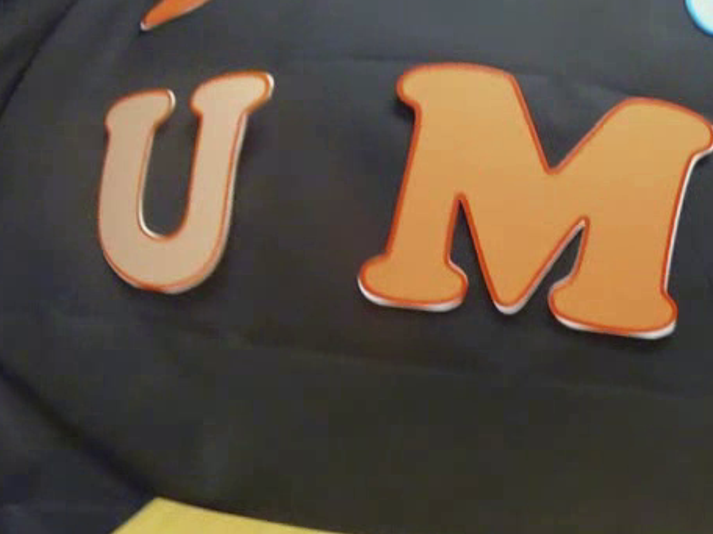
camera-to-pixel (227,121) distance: 63.4 cm
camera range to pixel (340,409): 62.6 cm
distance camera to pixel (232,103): 63.2 cm
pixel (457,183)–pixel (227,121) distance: 32.6 cm
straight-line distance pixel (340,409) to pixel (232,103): 47.6 cm
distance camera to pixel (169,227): 66.6 cm
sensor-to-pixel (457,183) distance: 55.6 cm
